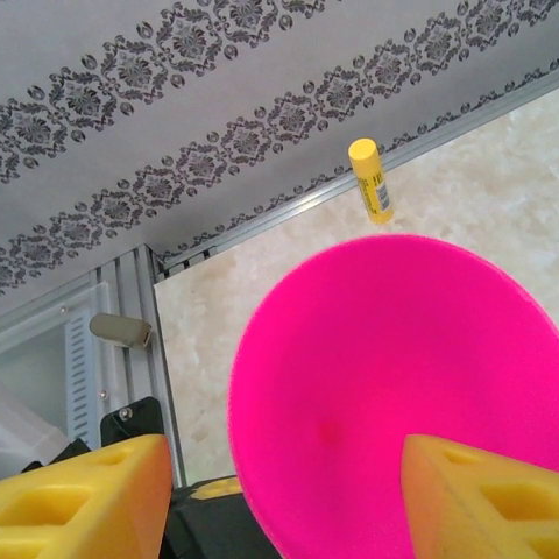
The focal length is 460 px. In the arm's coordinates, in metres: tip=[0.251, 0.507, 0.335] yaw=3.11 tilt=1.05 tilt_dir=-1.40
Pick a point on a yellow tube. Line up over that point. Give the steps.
Yellow tube: at (365, 150)
Spot straight below the gripper: (424, 541)
Offset right in the image ~ 0.007 m (measured parallel to the ground, though from here the point appears left of the landing spot)
Offset up in the image ~ 0.309 m
Image right, in the arm's axes = (cos(yaw), sin(yaw)) = (cos(3.11), sin(3.11)) = (-1.000, 0.032)
Image up, in the arm's axes = (-sin(yaw), cos(yaw)) = (-0.032, -1.000)
Move = offset right * image right + offset up * image up = 0.007 * (-1.000, 0.032) + 0.309 * (-0.032, -1.000) = (-0.017, -0.309) m
New position = tip + move = (0.251, 0.507) + (-0.017, -0.309) = (0.234, 0.198) m
Distance to move = sqrt((-0.017)**2 + (-0.309)**2) = 0.309 m
Lined up already (within 0.02 m)? 0.309 >= 0.02, so no
